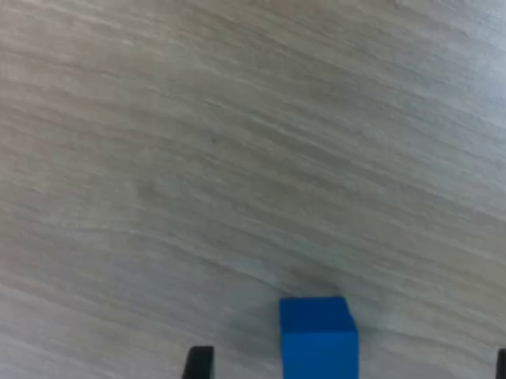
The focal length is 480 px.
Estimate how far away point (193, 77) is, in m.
0.164
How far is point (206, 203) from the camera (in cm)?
17.5
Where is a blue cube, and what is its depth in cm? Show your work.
Position in the image: (320, 347)
Edge pixels: (281, 339), (357, 337)
Size in the image = sqrt((357 - 281)**2 + (339 - 337)**2) = 76 px
Real size ~ 2.5 cm
Distance = focal length * real size / size in the image = 480 * 2.5 / 76 = 15.8 cm
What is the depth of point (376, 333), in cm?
18.8
